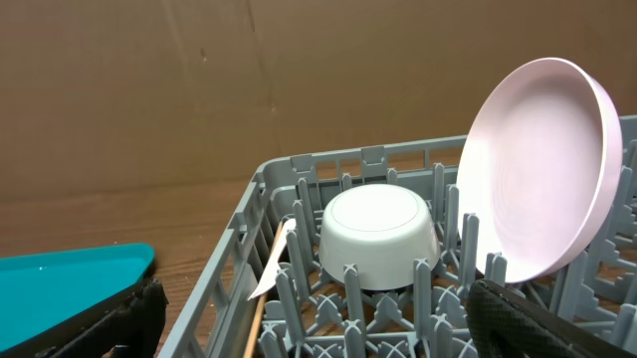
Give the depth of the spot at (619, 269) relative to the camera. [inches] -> Its depth is about 12.2 in.
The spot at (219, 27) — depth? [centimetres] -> About 53.5 cm from the camera.
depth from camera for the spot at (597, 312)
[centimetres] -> I'd estimate 25.0 cm.
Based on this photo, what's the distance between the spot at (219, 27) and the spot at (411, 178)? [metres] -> roughly 0.397 m
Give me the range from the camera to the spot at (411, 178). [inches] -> About 16.7 in from the camera.
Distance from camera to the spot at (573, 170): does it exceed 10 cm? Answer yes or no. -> yes
